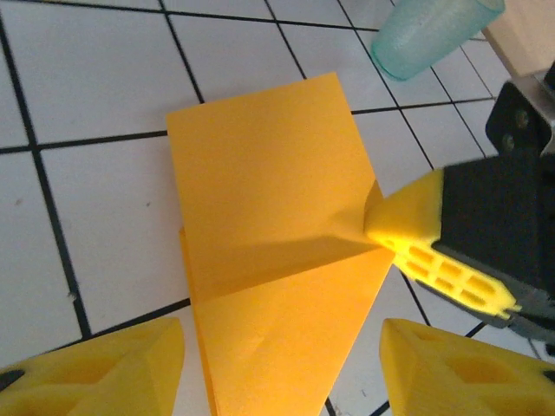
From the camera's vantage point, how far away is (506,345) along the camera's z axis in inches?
10.65

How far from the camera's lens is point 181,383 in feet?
0.528

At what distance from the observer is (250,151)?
0.173 m

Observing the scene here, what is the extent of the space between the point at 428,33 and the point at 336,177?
8.43 inches

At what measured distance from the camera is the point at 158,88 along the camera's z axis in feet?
0.719

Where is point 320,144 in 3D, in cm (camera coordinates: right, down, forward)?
(2.3, -3.3, 17.4)

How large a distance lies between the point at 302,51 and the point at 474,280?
0.245m

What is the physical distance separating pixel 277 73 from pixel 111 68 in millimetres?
123

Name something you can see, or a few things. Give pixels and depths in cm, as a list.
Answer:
- folded orange paper sheet (269, 199): 16.3 cm

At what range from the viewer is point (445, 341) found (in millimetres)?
76

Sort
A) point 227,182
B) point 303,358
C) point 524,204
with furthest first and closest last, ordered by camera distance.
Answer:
point 227,182
point 303,358
point 524,204

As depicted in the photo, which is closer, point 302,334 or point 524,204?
point 524,204

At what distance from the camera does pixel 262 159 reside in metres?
0.171

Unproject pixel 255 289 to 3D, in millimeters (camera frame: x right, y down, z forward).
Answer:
(-9, 34, 146)

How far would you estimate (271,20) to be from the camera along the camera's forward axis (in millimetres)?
299

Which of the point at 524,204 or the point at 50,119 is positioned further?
the point at 50,119

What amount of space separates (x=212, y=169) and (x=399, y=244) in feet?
0.308

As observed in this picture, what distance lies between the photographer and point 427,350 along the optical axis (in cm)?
7.2
